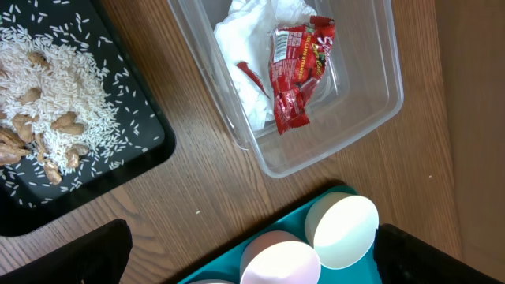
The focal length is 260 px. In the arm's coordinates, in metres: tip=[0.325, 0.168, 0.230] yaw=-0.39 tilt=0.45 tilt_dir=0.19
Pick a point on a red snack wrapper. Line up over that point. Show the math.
Red snack wrapper: at (302, 42)
Where the gripper would land: (179, 131)
Error right in the image: about 0.123 m
Error up in the image: about 0.099 m
Image right, in the arm's axes = (cos(yaw), sin(yaw)) = (cos(-0.39), sin(-0.39)) = (0.925, -0.380)
Image up, in the arm's axes = (-sin(yaw), cos(yaw)) = (0.380, 0.925)
Move = error right * image right + error up * image up = 0.123 * (0.925, -0.380) + 0.099 * (0.380, 0.925) = (0.151, 0.045) m
Goal = tip + move = (0.325, 0.168) + (0.151, 0.045) = (0.476, 0.213) m
Distance to move = sqrt(0.151^2 + 0.045^2) = 0.158 m
Lined up to begin with (within 0.02 m)? 0.158 >= 0.02, so no
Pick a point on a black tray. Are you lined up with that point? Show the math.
Black tray: at (48, 201)
Where the gripper would land: (179, 131)
Error right in the image: about -0.142 m
Error up in the image: about -0.070 m
Image right, in the arm's axes = (cos(yaw), sin(yaw)) = (cos(-0.39), sin(-0.39)) = (0.925, -0.380)
Image up, in the arm's axes = (-sin(yaw), cos(yaw)) = (0.380, 0.925)
Move = error right * image right + error up * image up = -0.142 * (0.925, -0.380) + (-0.070) * (0.380, 0.925) = (-0.158, -0.011) m
Goal = tip + move = (0.325, 0.168) + (-0.158, -0.011) = (0.167, 0.157) m
Distance to move = sqrt((-0.158)^2 + (-0.011)^2) = 0.158 m
Lined up (within 0.02 m)? 0.158 >= 0.02, so no
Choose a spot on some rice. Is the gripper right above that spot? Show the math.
Rice: at (74, 94)
Where the gripper would land: (179, 131)
Error right in the image: about -0.103 m
Error up in the image: about 0.044 m
Image right, in the arm's axes = (cos(yaw), sin(yaw)) = (cos(-0.39), sin(-0.39)) = (0.925, -0.380)
Image up, in the arm's axes = (-sin(yaw), cos(yaw)) = (0.380, 0.925)
Move = error right * image right + error up * image up = -0.103 * (0.925, -0.380) + 0.044 * (0.380, 0.925) = (-0.079, 0.080) m
Goal = tip + move = (0.325, 0.168) + (-0.079, 0.080) = (0.246, 0.248) m
Distance to move = sqrt((-0.079)^2 + 0.080^2) = 0.112 m
Lined up (within 0.02 m)? 0.112 >= 0.02, so no
